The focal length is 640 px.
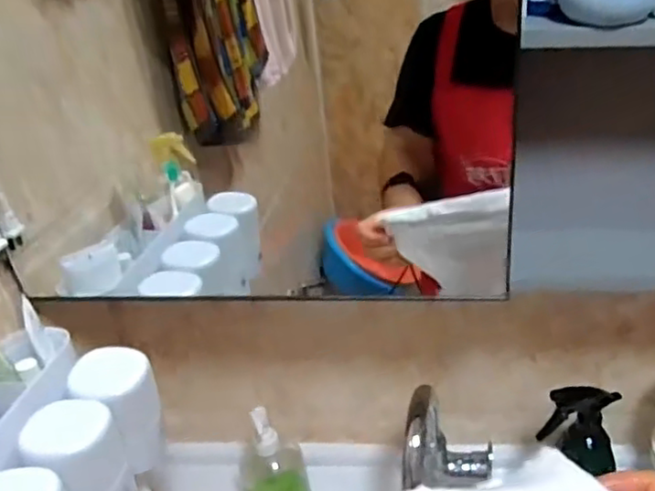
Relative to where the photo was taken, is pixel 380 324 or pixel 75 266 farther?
pixel 380 324

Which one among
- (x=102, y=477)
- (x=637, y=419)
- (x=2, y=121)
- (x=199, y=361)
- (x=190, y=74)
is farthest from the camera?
(x=190, y=74)

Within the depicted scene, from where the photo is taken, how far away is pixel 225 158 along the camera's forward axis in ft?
3.85

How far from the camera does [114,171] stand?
0.82 meters

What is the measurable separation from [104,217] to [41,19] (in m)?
0.21

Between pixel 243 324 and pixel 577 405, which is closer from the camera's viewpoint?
pixel 577 405

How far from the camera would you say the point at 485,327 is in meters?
0.72

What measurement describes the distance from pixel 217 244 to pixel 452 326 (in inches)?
11.51

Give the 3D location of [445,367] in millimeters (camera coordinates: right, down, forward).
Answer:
(146, 149, 755)

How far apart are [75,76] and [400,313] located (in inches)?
17.24

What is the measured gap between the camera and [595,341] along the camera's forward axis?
2.301 ft

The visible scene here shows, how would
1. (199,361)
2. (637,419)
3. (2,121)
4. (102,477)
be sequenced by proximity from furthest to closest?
(199,361)
(637,419)
(2,121)
(102,477)

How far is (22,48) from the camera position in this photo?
0.68m

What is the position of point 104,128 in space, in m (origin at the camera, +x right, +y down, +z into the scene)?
(-0.252, -0.132, 0.811)

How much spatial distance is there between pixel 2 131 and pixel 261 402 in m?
0.41

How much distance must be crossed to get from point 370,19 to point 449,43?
718 mm

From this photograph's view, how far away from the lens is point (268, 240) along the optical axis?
1398 millimetres

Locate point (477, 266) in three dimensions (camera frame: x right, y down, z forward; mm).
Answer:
(187, 27, 772)

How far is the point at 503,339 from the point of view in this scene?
720 mm

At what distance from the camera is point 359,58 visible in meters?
1.74

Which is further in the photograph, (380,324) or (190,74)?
(190,74)

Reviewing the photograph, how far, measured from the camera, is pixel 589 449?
0.68m

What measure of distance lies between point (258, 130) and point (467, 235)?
2.131ft
